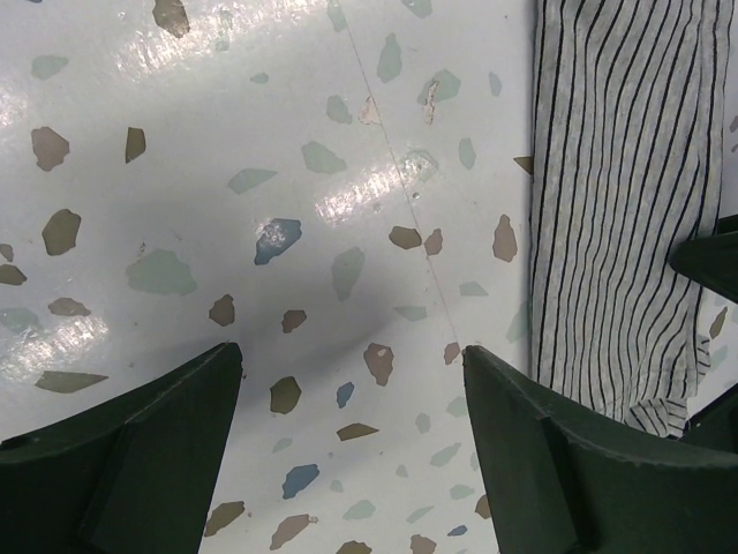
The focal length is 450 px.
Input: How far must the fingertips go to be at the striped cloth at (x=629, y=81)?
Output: Approx. 16.0 centimeters.
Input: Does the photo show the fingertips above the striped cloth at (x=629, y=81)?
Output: No.
